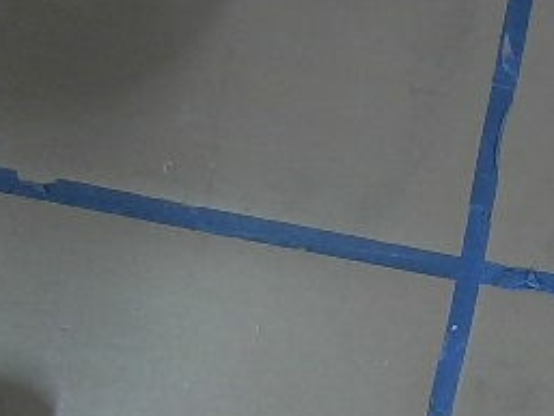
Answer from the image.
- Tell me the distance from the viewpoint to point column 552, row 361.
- Approximately 40.2 cm.
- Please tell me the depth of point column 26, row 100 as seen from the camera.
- Approximately 43.2 cm.
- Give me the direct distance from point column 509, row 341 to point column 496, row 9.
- Approximately 13.5 cm.
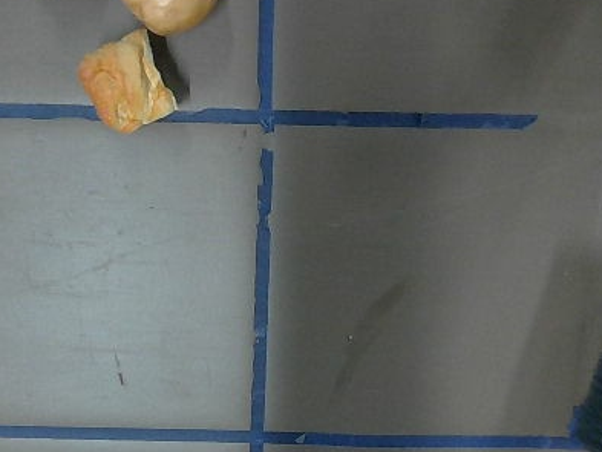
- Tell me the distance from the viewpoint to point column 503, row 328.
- Approximately 52.9 cm.
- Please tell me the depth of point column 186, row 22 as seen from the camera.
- Approximately 43.4 cm.
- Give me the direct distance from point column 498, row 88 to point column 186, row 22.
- Approximately 21.4 cm.
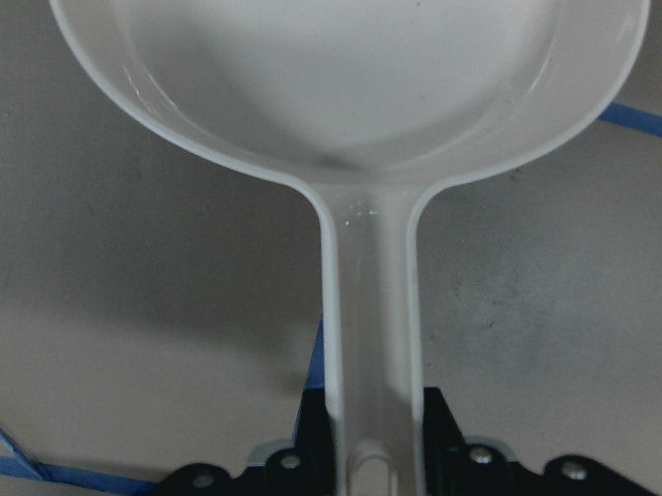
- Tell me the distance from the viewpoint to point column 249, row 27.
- Approximately 19.8 cm.
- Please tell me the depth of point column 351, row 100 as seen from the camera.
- Approximately 20.6 cm.
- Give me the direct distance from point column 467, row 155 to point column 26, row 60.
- Approximately 19.5 cm.
